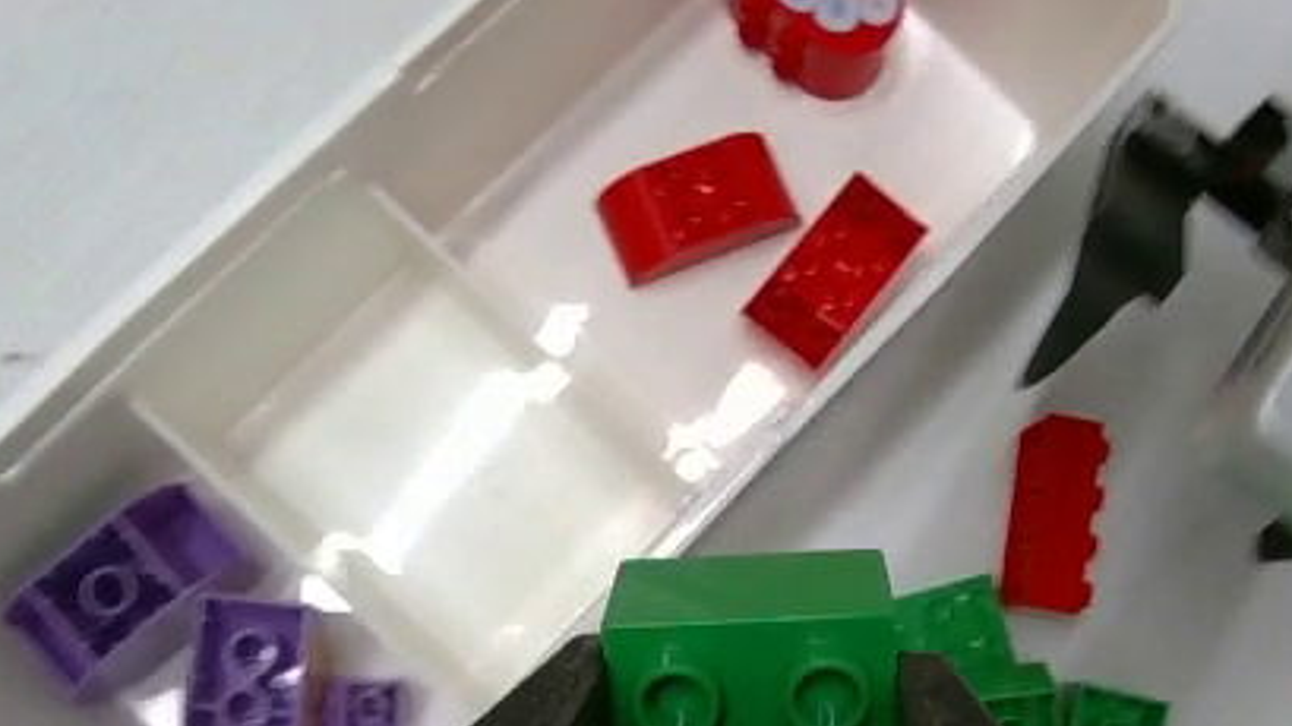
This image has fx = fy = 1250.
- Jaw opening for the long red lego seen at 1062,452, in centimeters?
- 2.7 centimeters
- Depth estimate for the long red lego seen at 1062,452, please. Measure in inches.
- 15.8 inches
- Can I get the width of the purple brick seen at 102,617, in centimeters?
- 4.0 centimeters
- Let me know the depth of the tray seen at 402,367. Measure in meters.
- 0.400 meters
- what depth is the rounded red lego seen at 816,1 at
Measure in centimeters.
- 40.4 centimeters
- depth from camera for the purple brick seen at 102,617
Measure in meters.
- 0.345 meters
